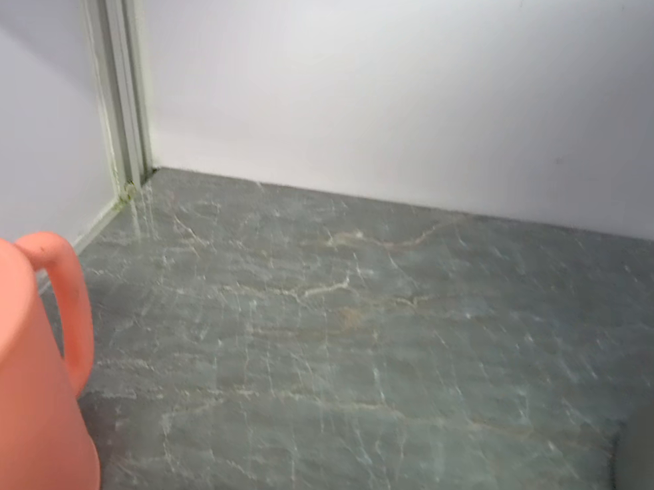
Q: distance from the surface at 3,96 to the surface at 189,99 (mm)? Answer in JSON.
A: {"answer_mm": 183}
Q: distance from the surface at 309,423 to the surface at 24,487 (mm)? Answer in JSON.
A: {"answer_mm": 148}
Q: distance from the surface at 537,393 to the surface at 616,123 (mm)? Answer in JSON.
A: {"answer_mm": 232}
